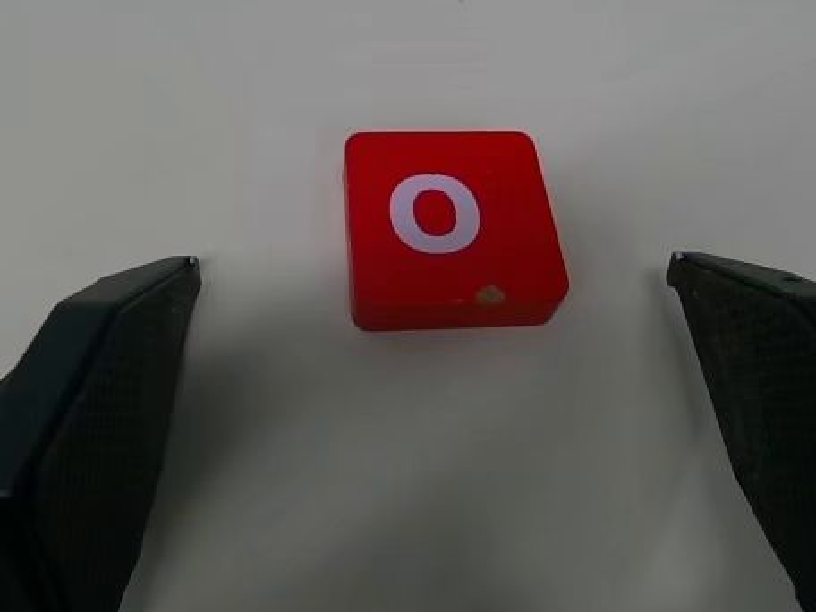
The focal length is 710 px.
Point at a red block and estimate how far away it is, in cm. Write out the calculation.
Location: (453, 244)
Edge pixels: (347, 232), (554, 225)
Apparent size = sqrt((554 - 347)^2 + (232 - 225)^2) = 207 px
Physical size: about 3.2 cm
Distance from the camera = focal length * physical size / apparent size = 710 * 3.2 / 207 = 11.0 cm
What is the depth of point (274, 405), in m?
0.104
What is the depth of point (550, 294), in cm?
10.5
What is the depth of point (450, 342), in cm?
11.2
